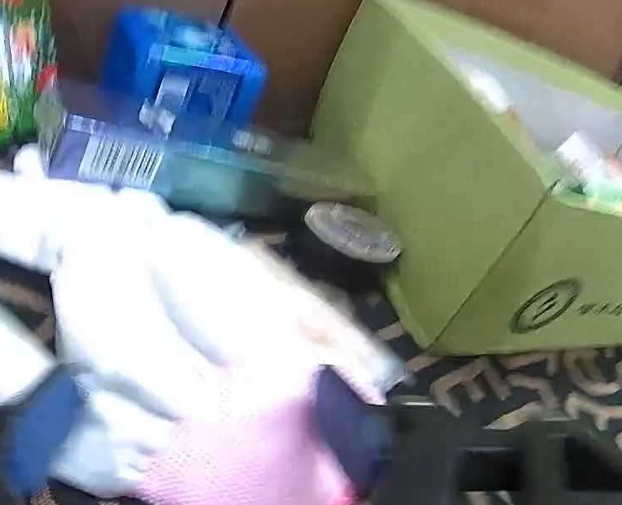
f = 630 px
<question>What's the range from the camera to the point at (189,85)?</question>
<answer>In camera coordinates, the point at (189,85) has a depth of 0.240 meters.</answer>
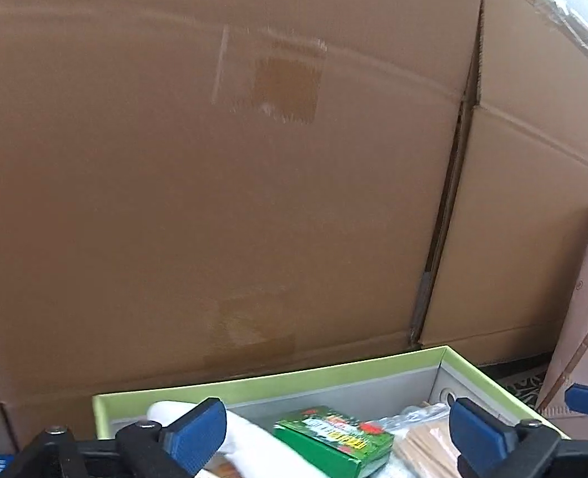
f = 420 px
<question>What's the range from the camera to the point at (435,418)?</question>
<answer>In camera coordinates, the point at (435,418) has a depth of 0.289 meters.</answer>
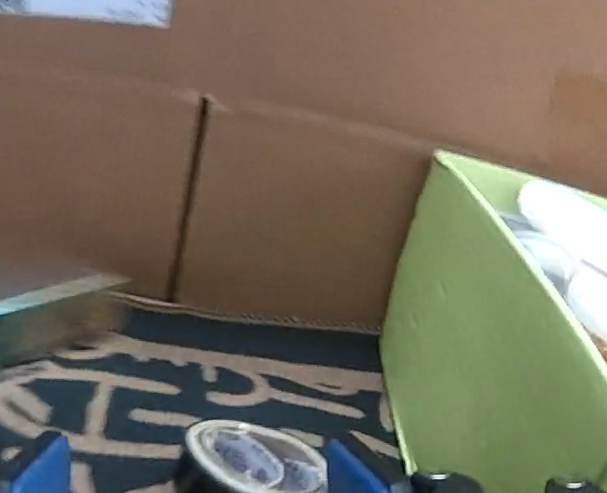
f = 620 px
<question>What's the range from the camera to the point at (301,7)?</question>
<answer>In camera coordinates, the point at (301,7) has a depth of 0.213 meters.</answer>
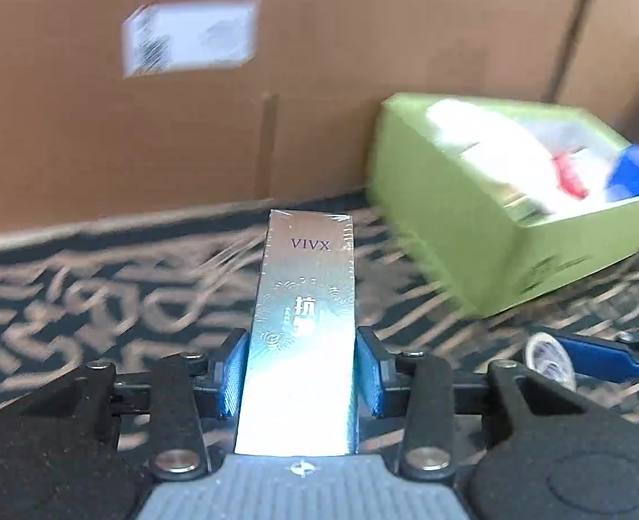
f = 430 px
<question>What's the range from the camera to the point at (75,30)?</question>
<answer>In camera coordinates, the point at (75,30) has a depth of 0.192 meters.</answer>
